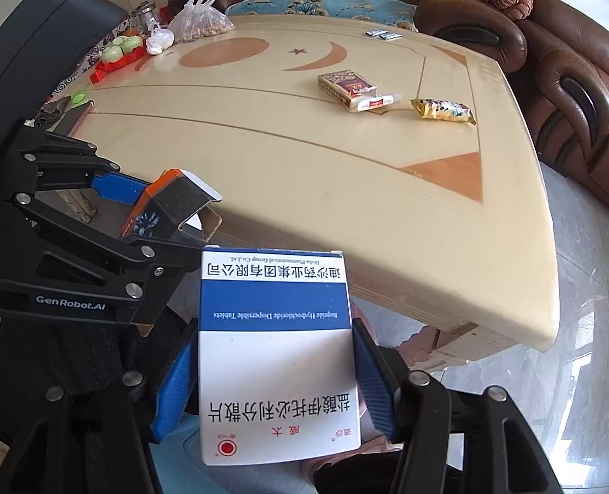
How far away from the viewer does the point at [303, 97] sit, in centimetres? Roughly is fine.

36 centimetres

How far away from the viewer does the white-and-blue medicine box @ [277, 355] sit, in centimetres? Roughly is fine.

10 centimetres

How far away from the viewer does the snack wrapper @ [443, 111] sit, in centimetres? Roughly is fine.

32 centimetres

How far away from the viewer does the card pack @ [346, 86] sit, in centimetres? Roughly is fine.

34 centimetres

